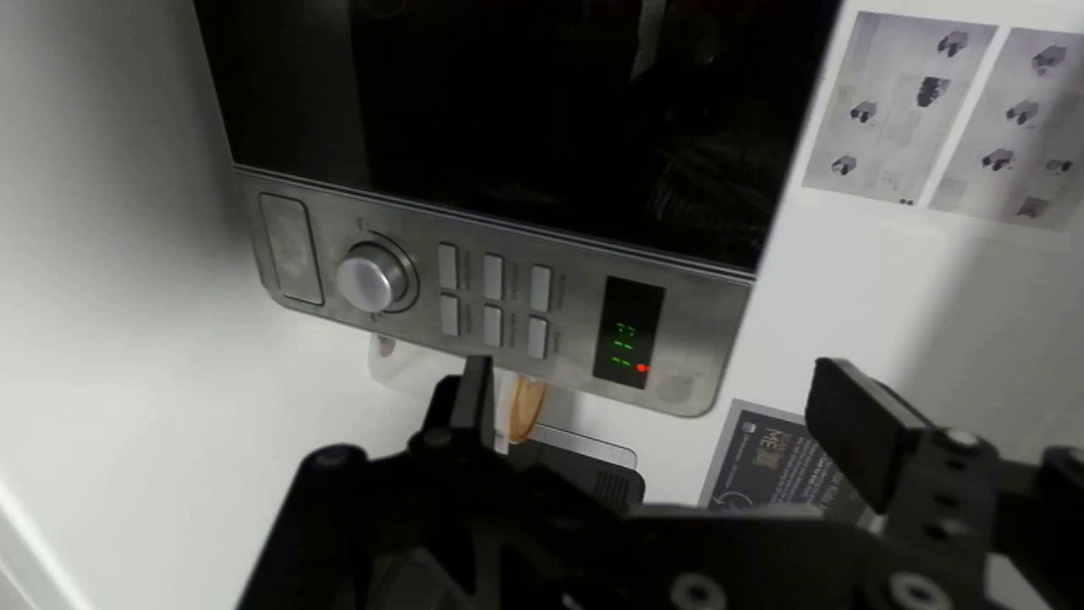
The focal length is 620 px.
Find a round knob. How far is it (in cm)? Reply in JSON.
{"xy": [370, 279], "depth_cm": 28.3}
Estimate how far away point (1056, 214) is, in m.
0.617
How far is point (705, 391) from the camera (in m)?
0.263
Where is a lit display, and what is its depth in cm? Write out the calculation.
Pixel: (628, 332)
Edge pixels: (600, 327), (654, 338)
Size in the image = sqrt((654 - 600)^2 + (338 - 327)^2) = 55 px
Physical size ≈ 2.3 cm
Depth = focal length * physical size / size in the image = 620 * 2.3 / 55 = 25.9 cm
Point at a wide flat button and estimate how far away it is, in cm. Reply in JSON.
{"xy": [293, 249], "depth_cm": 30.5}
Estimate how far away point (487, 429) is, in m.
0.138
